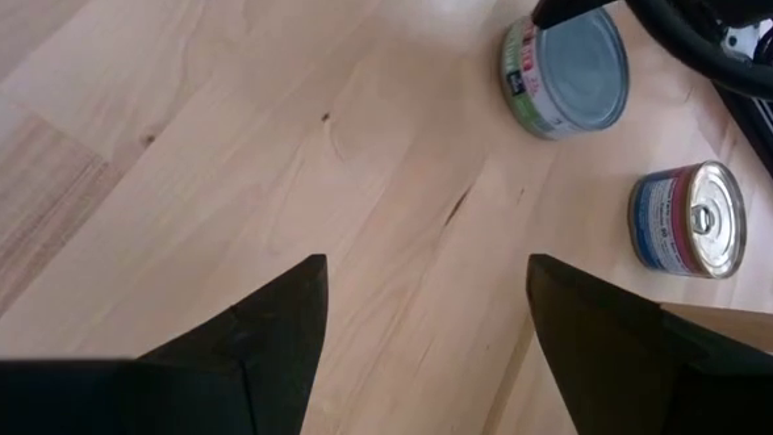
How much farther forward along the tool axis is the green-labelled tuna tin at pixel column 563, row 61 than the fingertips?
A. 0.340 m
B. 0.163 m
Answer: B
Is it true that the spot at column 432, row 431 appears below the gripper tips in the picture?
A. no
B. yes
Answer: B
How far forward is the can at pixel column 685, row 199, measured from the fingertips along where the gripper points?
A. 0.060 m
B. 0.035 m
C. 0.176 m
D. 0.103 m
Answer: C
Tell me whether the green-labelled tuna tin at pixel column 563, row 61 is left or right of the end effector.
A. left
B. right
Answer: B
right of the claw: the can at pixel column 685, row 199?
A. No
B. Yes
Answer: B
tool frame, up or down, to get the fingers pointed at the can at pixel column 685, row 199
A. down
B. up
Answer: A
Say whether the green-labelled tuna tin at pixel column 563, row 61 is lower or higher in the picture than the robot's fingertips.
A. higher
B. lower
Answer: A
